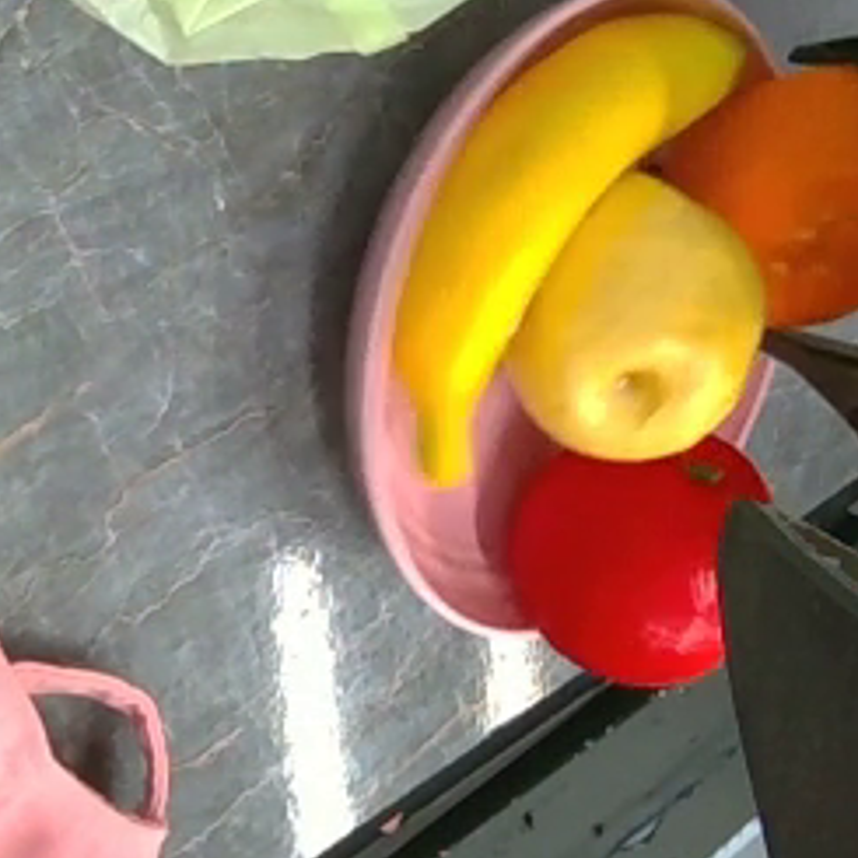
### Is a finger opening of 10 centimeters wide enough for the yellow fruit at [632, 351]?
yes

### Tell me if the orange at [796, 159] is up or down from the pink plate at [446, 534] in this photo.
up

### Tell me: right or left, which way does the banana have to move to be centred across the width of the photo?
left

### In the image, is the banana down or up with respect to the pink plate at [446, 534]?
up

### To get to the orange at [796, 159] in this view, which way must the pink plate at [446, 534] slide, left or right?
right

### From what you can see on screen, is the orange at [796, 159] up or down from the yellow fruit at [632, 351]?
up

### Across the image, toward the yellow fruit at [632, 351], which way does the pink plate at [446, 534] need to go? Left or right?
right

